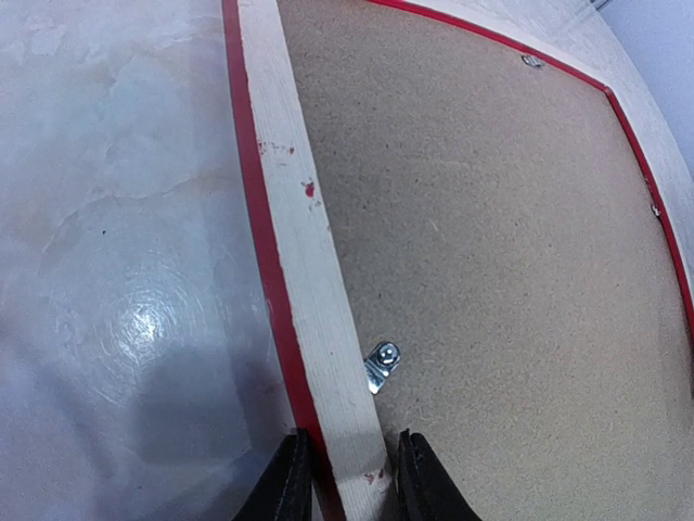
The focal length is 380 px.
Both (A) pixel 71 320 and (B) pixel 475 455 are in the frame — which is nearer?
(A) pixel 71 320

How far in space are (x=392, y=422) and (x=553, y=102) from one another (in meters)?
0.208

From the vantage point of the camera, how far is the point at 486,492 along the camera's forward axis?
0.109m

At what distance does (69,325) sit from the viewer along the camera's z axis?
8.0cm

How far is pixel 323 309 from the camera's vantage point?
0.313 ft

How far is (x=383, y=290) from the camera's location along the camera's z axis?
11.5cm

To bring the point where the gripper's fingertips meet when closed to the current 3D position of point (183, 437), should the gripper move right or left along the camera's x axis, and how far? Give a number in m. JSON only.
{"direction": "left", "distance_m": 0.043}

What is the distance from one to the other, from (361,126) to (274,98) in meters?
0.037

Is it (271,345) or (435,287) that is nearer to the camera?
(271,345)

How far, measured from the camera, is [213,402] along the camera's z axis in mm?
91

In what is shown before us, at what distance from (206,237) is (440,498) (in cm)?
8.7

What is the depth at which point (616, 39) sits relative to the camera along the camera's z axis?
0.468 meters

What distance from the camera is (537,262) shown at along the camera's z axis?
148 mm

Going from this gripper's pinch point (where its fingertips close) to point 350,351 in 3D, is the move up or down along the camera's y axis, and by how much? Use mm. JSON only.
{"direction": "up", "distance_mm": 28}

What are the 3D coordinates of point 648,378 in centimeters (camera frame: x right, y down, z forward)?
(17.5, 6.8, 16.8)

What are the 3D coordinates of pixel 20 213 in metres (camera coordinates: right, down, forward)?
(-0.093, -0.014, 0.080)

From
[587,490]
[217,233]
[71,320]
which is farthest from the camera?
[587,490]

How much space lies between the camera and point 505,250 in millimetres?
142

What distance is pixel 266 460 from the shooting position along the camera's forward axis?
92 millimetres

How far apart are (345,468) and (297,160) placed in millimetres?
81

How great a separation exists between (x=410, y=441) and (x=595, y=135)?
24.0 cm

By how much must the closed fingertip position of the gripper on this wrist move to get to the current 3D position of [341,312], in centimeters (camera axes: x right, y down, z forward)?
(-0.3, -3.8, 0.3)

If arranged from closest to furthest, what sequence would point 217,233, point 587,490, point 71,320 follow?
point 71,320
point 217,233
point 587,490

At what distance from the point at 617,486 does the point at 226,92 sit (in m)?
0.247

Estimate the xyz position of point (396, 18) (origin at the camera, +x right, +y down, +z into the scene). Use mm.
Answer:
(24, -121, 164)

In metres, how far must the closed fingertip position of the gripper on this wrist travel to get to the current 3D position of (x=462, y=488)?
0.045
